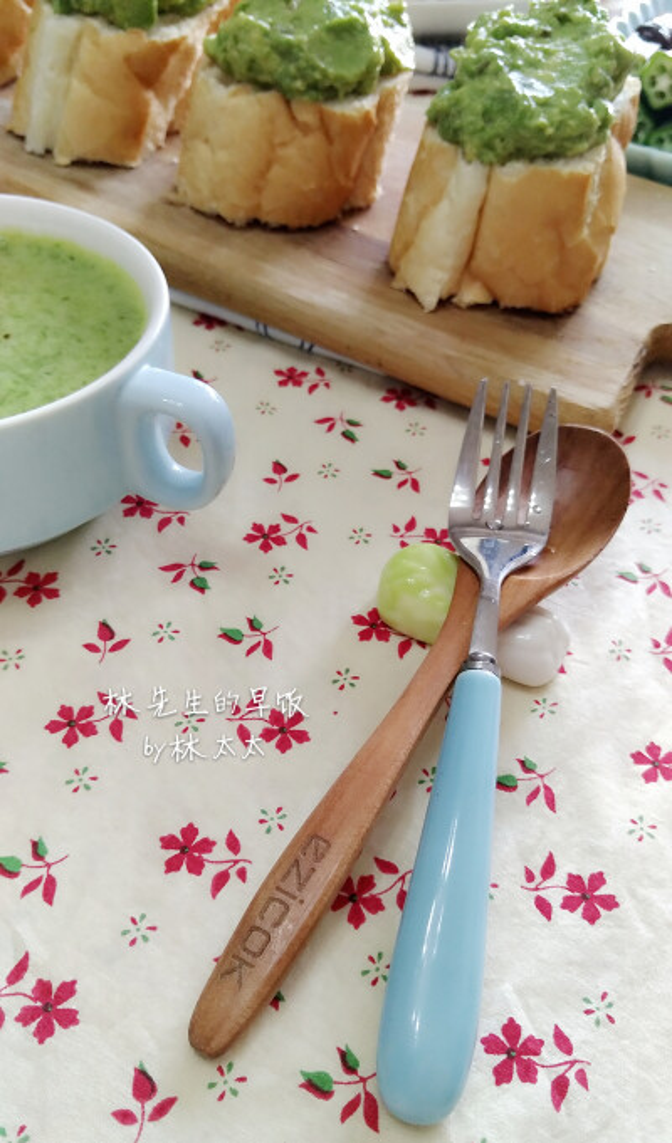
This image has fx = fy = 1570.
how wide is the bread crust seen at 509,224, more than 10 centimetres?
Nope
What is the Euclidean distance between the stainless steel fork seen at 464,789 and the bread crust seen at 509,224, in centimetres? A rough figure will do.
23 centimetres
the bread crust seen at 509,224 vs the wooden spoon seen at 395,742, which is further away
The bread crust
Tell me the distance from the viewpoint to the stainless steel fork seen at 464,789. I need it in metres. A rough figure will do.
0.34 metres
